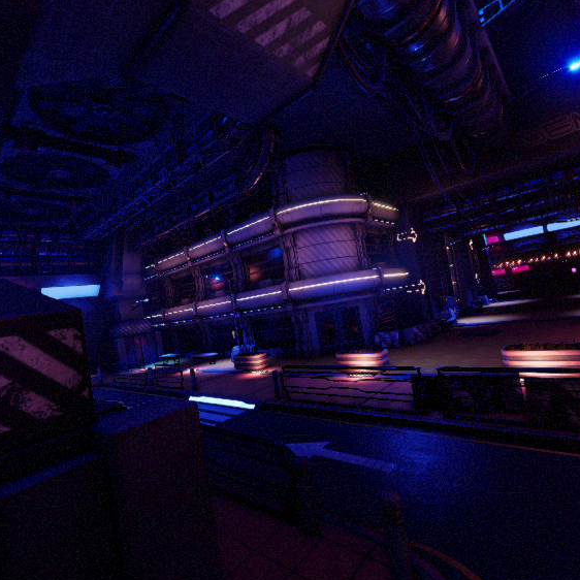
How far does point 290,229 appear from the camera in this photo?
20038 mm

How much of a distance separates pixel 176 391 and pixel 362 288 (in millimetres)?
11702

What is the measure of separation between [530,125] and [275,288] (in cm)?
1720

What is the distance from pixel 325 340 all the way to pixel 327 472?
13.7 metres

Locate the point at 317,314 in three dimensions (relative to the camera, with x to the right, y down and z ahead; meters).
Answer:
(1.65, 1.52, 20.58)

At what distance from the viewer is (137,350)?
2842 centimetres

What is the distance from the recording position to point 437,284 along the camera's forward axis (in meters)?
28.8

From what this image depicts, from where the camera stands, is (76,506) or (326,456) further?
(326,456)

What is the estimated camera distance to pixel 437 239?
30638 millimetres

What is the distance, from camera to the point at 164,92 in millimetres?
11589

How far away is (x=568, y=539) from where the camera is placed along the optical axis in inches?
176

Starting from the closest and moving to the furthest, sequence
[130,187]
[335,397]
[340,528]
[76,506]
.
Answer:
1. [76,506]
2. [340,528]
3. [335,397]
4. [130,187]

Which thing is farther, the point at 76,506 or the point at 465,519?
the point at 465,519

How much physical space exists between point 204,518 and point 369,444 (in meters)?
6.10

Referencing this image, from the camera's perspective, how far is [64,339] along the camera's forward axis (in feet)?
8.48

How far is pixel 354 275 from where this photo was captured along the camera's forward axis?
19.5 metres

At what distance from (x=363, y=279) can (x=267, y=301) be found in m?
6.13

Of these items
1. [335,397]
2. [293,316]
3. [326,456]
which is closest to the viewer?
[326,456]

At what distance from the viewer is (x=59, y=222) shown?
22269mm

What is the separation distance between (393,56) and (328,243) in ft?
33.7

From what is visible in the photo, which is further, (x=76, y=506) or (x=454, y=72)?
(x=454, y=72)

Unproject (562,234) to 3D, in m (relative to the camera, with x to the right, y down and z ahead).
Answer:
(37.61, -7.60, 47.72)

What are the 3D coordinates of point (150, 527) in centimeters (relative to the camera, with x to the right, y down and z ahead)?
(-104, 177, 238)
